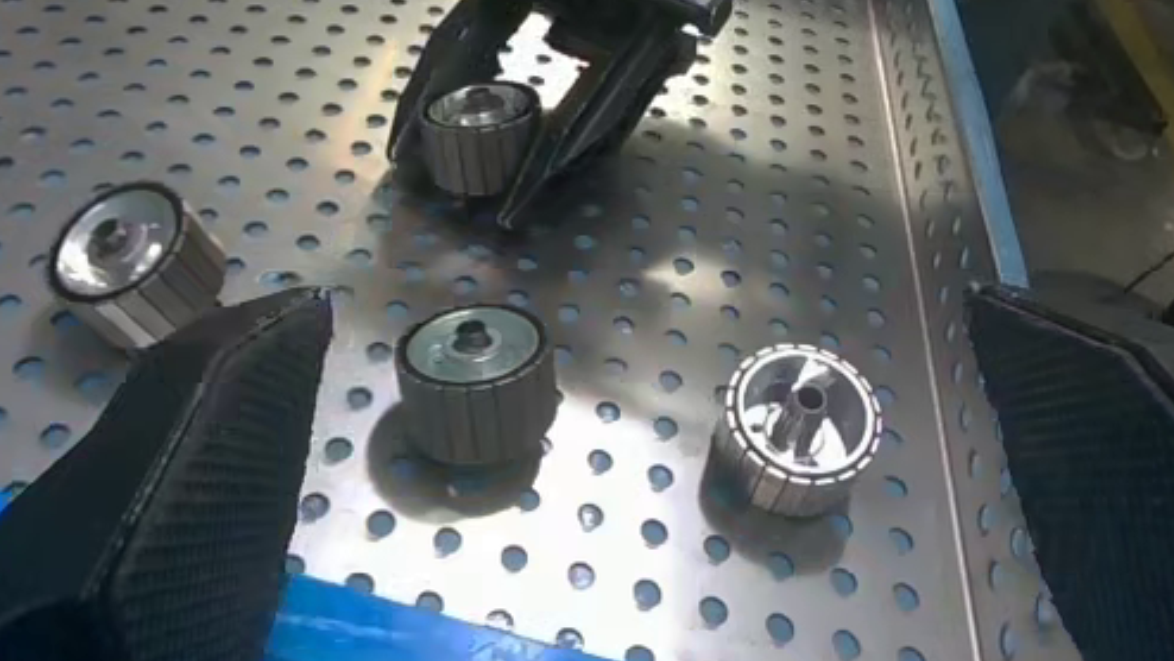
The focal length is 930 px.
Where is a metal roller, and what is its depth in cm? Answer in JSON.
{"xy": [134, 260], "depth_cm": 21.0}
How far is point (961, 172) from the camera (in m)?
0.290
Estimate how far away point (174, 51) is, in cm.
30.6
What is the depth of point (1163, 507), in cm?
7.1
